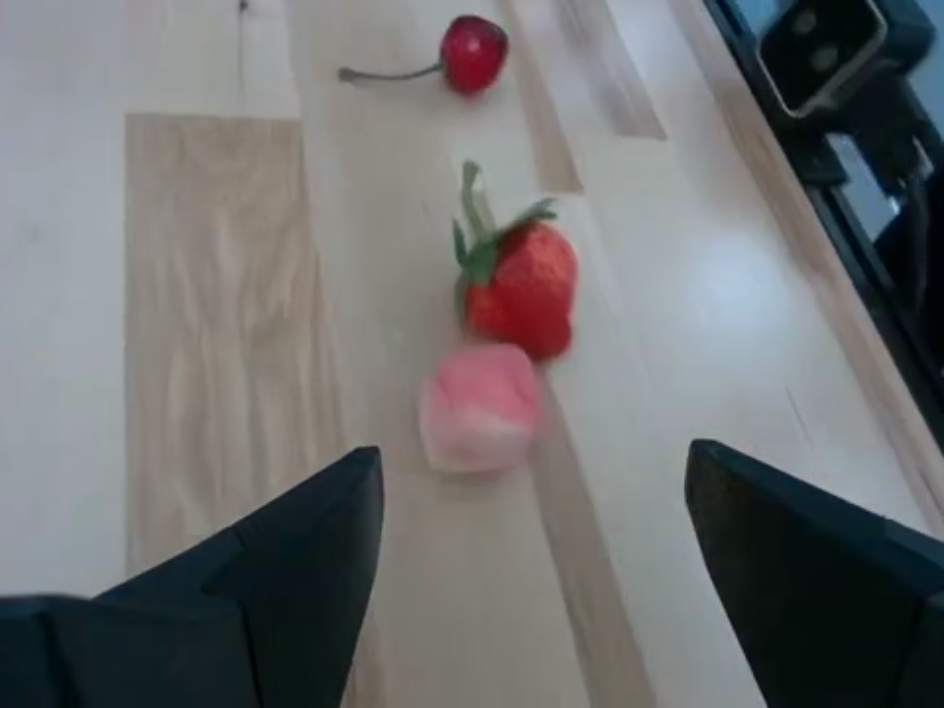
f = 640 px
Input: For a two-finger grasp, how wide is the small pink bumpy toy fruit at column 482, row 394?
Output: Something like 2.7 centimetres.
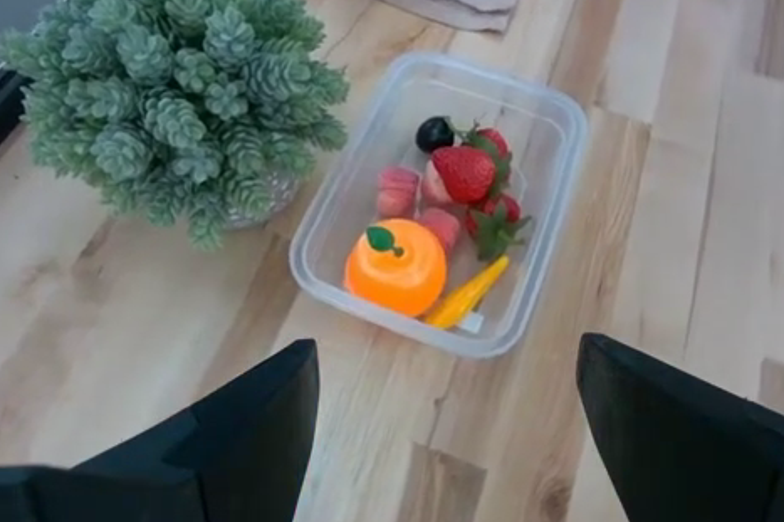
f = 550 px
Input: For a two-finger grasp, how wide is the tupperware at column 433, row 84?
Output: Something like 12.5 centimetres.
